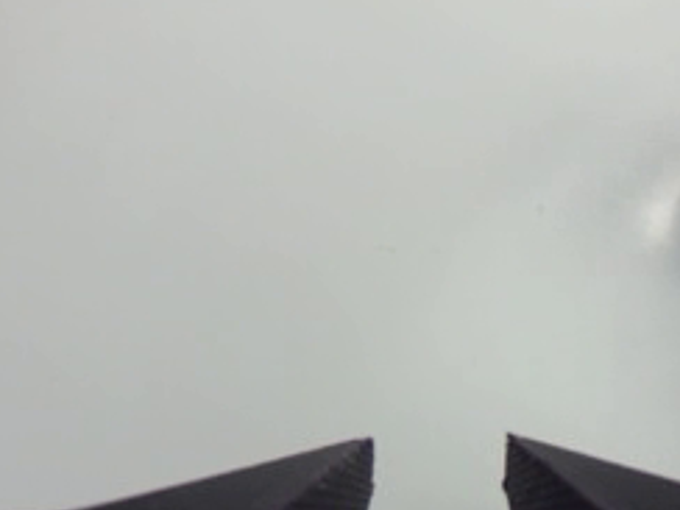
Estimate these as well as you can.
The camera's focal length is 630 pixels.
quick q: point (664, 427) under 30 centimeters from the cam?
yes
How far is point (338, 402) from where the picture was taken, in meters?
roughly 0.222 meters
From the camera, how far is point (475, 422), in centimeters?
roughly 21.0 centimeters
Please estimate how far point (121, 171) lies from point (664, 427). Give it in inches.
roughly 10.1 inches
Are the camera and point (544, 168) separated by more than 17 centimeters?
yes
